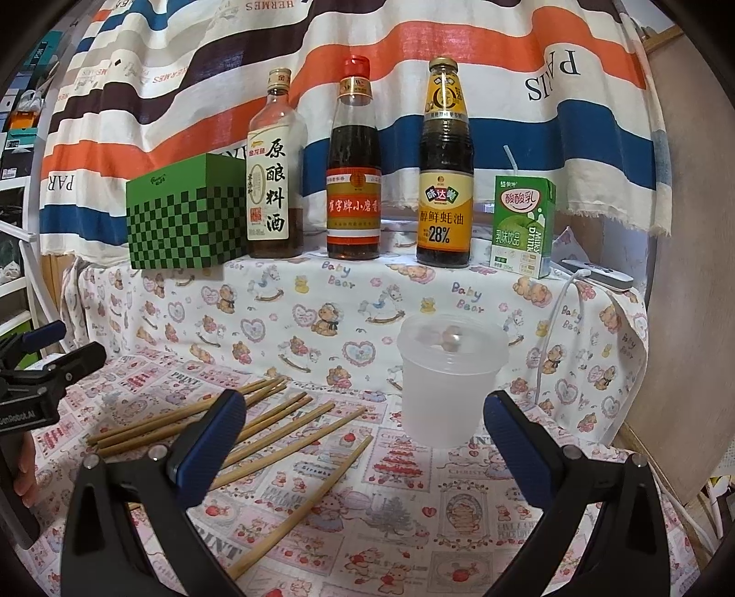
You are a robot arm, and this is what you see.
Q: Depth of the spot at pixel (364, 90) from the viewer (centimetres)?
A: 25.0 cm
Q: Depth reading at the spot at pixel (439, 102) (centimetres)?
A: 22.6 cm
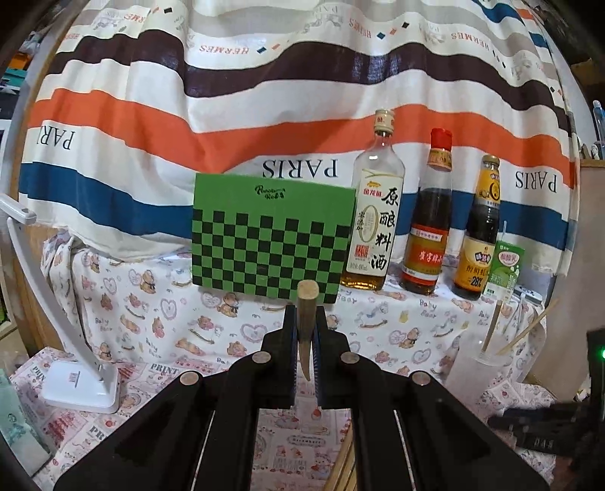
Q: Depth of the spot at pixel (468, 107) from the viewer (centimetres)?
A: 25.5 cm
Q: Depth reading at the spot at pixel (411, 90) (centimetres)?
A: 26.5 cm
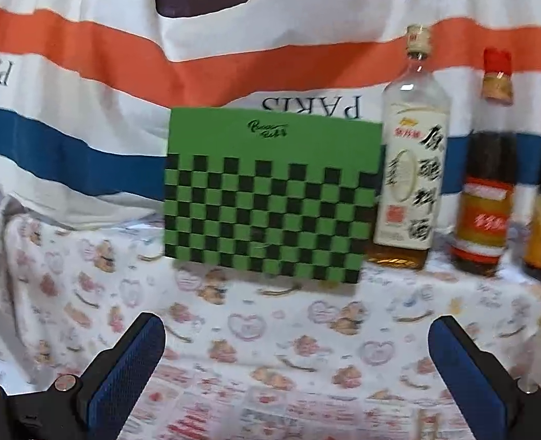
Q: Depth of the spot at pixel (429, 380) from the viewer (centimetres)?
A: 27.8 cm
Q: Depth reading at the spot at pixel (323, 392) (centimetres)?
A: 29.8 cm
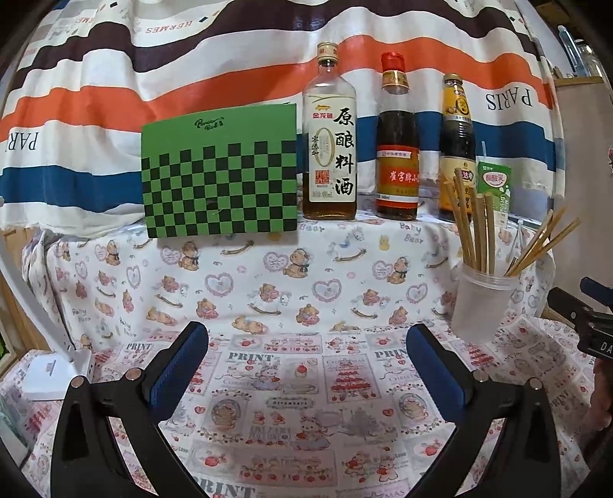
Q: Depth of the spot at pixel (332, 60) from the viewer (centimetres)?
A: 23.3 cm
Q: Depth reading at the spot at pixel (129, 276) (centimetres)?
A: 25.9 cm
